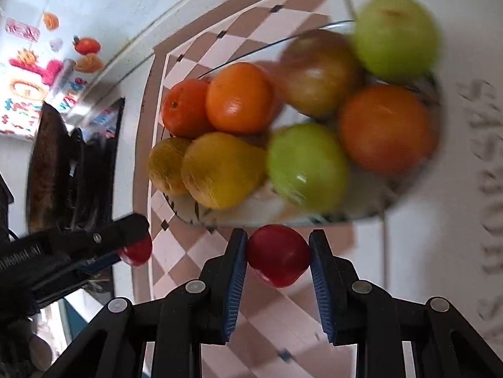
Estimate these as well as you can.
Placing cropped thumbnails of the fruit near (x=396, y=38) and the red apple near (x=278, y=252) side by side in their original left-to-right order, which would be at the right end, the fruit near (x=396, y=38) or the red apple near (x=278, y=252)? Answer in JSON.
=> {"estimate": "the fruit"}
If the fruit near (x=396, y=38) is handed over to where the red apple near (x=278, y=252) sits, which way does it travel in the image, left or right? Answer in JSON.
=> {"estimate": "left"}
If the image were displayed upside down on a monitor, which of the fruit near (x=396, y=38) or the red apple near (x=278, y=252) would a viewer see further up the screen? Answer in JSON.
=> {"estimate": "the red apple"}
